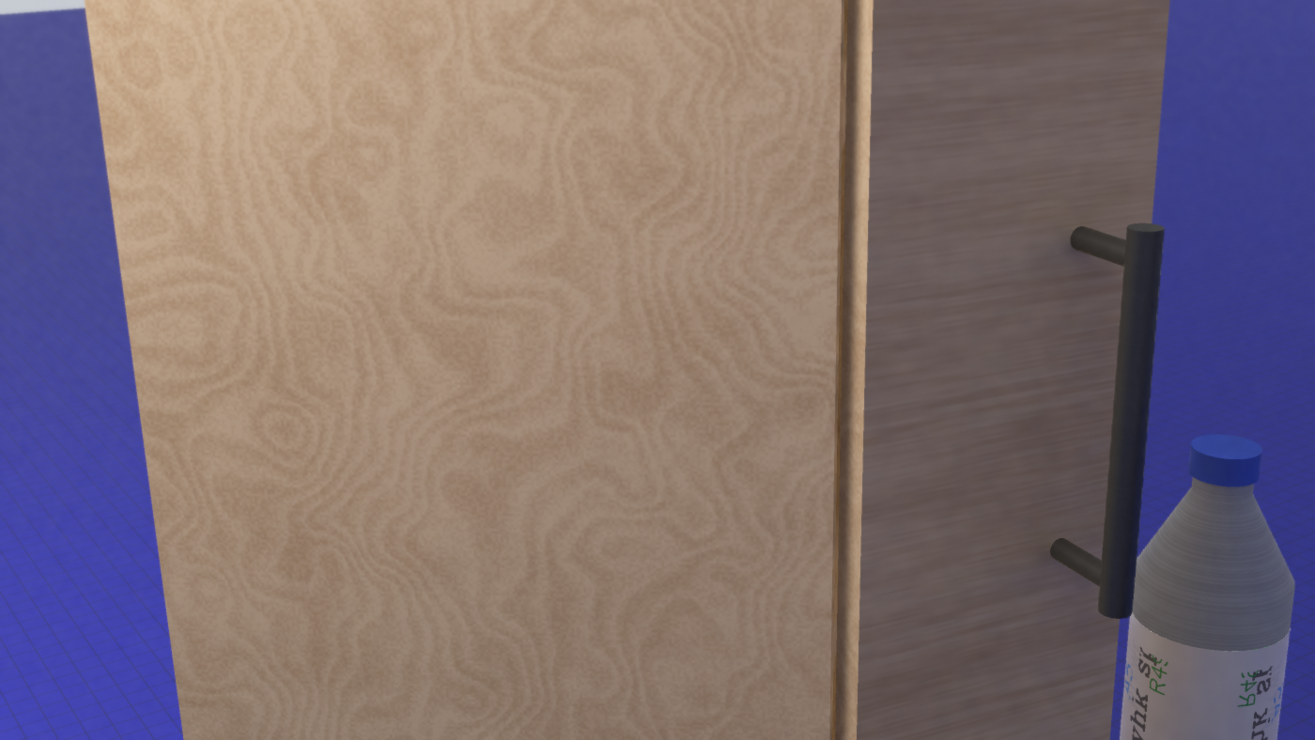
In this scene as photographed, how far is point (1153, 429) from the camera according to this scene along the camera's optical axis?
50.88 inches

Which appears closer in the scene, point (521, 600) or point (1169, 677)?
point (521, 600)

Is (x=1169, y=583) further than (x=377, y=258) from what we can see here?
Yes

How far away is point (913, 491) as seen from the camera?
1.690 feet

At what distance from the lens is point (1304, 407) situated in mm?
1334

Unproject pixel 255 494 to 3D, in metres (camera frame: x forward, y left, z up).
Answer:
(0.546, 0.138, -0.043)

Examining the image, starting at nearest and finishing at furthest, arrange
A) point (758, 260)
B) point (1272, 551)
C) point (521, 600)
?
point (758, 260), point (521, 600), point (1272, 551)

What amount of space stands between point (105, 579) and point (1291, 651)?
2.485ft

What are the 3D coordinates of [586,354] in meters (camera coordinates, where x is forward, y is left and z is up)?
(0.509, 0.023, 0.005)

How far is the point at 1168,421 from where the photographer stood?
1.310m

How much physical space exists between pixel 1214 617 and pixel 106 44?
507mm

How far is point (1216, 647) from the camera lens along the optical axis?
2.304 feet

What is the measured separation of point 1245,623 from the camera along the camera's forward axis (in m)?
0.697

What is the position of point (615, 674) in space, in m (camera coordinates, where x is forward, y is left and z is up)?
(0.546, 0.014, -0.104)

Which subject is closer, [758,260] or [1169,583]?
[758,260]

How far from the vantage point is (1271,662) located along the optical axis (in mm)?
710

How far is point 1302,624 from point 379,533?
663 millimetres

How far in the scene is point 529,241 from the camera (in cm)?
50.0

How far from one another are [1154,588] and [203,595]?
1.352ft

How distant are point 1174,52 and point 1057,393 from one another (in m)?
3.031

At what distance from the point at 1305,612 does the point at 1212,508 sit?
0.340 metres

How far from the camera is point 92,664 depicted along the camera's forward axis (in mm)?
962

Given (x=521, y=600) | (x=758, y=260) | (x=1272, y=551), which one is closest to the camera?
(x=758, y=260)
